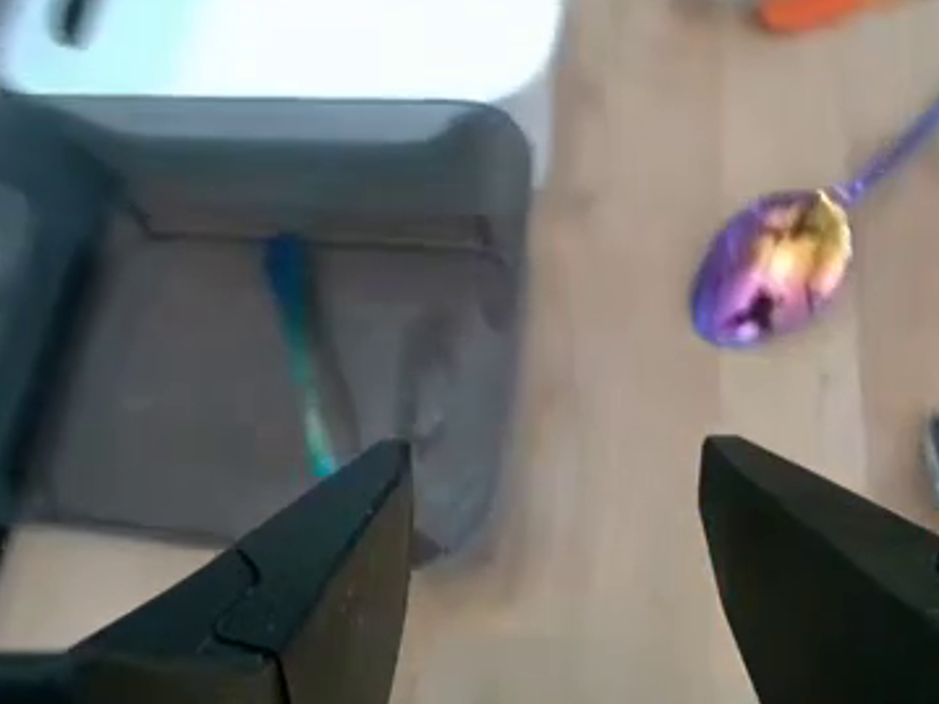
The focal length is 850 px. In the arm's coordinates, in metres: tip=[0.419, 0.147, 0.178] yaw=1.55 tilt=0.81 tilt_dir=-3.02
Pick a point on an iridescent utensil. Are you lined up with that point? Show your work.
Iridescent utensil: pixel (775, 260)
Spot straight below the gripper: (592, 622)
Offset right in the image ≈ 0.072 m
Offset up in the image ≈ 0.118 m
Image right, in the arm's axes = (cos(yaw), sin(yaw)) = (cos(1.55), sin(1.55)) = (0.021, 1.000)
Image up, in the arm's axes = (-sin(yaw), cos(yaw)) = (-1.000, 0.021)
Move = offset right · image right + offset up · image up = 0.072 · (0.021, 1.000) + 0.118 · (-1.000, 0.021) = (-0.116, 0.074) m
Target = tip + move = (0.419, 0.147) + (-0.116, 0.074) = (0.303, 0.221) m
Length of the move = √((-0.116)² + 0.074²) = 0.138 m
Lined up (within 0.02 m)? 0.138 ≥ 0.02, so no
